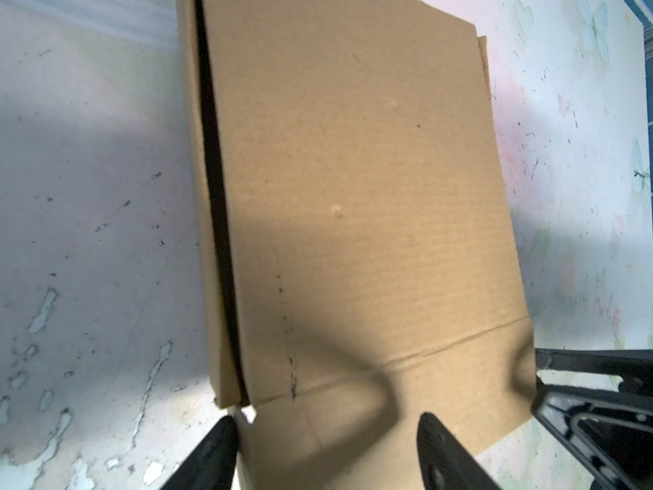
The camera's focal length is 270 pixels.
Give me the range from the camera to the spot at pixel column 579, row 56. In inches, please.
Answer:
Maybe 14.6 inches.
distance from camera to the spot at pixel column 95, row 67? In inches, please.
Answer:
Maybe 4.9 inches.
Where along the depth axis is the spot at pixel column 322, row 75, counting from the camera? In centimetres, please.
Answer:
The spot at pixel column 322, row 75 sits about 10.8 centimetres away.
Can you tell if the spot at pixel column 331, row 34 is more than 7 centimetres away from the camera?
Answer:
yes
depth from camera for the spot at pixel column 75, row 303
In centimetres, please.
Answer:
Close to 11.1 centimetres.
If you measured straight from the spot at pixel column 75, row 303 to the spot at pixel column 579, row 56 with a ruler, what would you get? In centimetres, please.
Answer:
approx 55.5 centimetres
